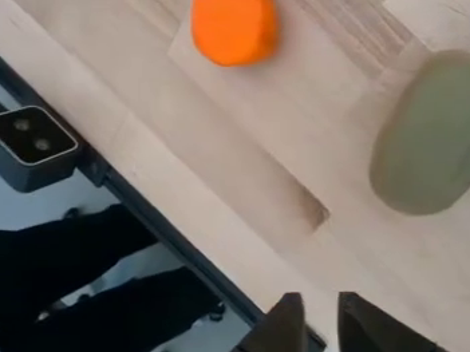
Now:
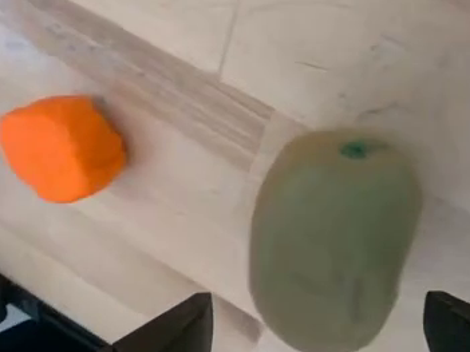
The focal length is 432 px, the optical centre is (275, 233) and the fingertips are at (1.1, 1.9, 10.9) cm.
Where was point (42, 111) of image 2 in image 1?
out of view
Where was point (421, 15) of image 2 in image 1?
out of view
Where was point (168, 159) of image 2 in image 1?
[308, 58]
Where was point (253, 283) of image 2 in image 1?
[378, 151]
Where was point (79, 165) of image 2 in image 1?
[258, 32]
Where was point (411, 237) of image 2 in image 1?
out of view
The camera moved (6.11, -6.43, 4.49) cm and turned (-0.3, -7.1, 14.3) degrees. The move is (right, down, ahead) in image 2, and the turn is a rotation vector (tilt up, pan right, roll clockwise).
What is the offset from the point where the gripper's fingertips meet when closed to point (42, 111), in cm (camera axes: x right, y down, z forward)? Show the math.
In image 1: out of view, so can't triangulate
Depth by eye ≈ 14.7 cm
Right of the camera = (x - centre x) · depth / focal length = (42 - 275) · 14.7 / 432 = -7.9 cm
Down from the camera = (y - centre y) · depth / focal length = (111 - 233) · 14.7 / 432 = -4.2 cm
From the fingertips = (right, down, depth) - fingertips = (-7.9, -4.2, 14.7) - (1.1, 1.9, 10.9) = (-9.0, -6.1, 3.8) cm
Between the fingers? no
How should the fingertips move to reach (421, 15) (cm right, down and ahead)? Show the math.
In image 1: out of view, so can't triangulate
Depth by eye ≈ 10.7 cm
Right of the camera = (x - centre x) · depth / focal length = (421 - 275) · 10.7 / 432 = 3.6 cm
Down from the camera = (y - centre y) · depth / focal length = (15 - 233) · 10.7 / 432 = -5.4 cm
From the fingertips = (right, down, depth) - fingertips = (3.6, -5.4, 10.7) - (1.1, 1.9, 10.9) = (2.5, -7.3, -0.2) cm
Between the fingers? no
